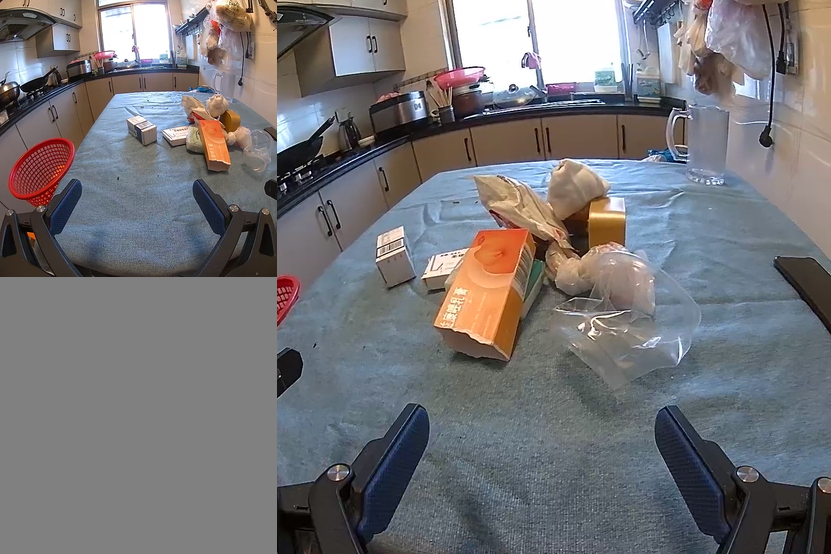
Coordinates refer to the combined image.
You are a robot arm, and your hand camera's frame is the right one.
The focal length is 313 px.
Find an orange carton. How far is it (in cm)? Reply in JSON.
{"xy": [489, 296], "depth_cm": 21.8}
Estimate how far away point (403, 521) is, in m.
0.13
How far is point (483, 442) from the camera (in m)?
0.17
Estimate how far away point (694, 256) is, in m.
0.30
